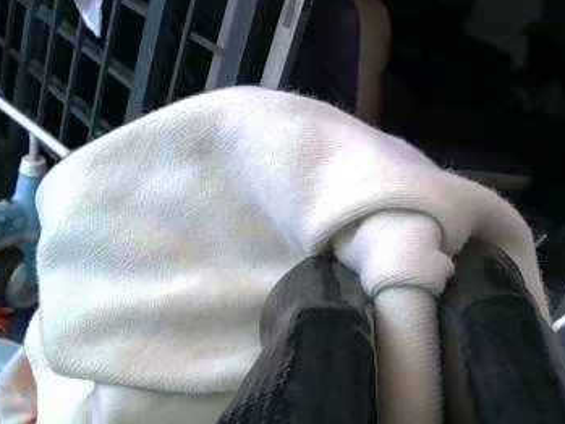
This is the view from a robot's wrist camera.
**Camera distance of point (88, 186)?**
10.8 centimeters.

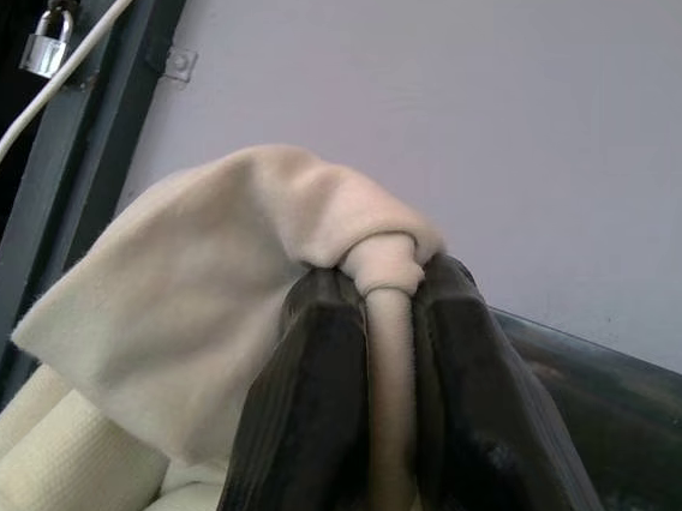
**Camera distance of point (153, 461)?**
9.7 centimeters.

